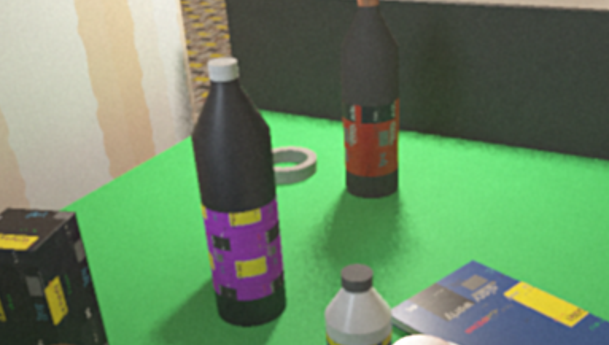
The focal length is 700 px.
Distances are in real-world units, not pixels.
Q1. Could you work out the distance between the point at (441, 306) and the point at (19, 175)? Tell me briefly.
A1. ~31.9 inches

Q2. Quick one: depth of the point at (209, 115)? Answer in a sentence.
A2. Its depth is about 29.1 inches.

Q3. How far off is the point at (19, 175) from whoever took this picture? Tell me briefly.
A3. Close to 49.3 inches.

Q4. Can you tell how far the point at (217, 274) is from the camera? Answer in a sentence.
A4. It's roughly 32.0 inches from the lens.

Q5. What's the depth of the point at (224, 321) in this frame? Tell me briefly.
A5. About 33.1 inches from the camera.

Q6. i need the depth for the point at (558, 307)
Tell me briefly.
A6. 31.5 inches from the camera.

